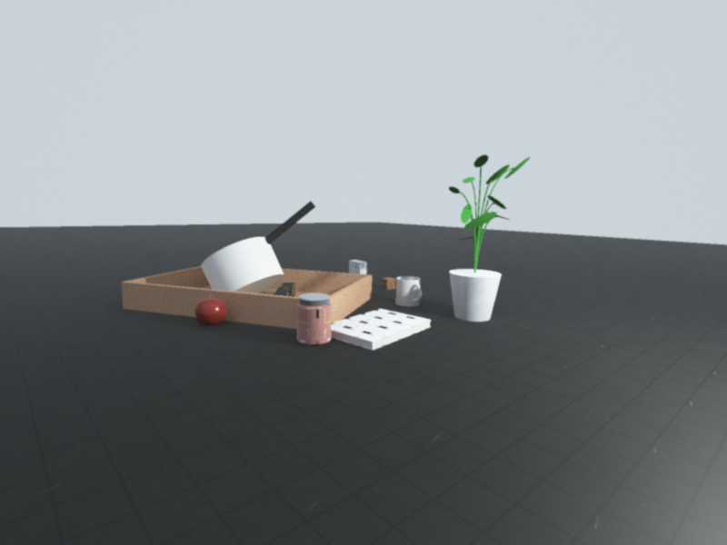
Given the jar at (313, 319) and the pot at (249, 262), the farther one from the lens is the pot.
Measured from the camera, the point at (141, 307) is 114.4 cm away.
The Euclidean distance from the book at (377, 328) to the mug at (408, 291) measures 31.4 cm.
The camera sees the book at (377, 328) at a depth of 96.7 cm.
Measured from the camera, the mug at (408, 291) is 125.5 cm away.
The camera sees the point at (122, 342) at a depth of 88.6 cm.
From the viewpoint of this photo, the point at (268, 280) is 117.9 cm away.
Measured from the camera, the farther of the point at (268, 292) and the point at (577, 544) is the point at (268, 292).
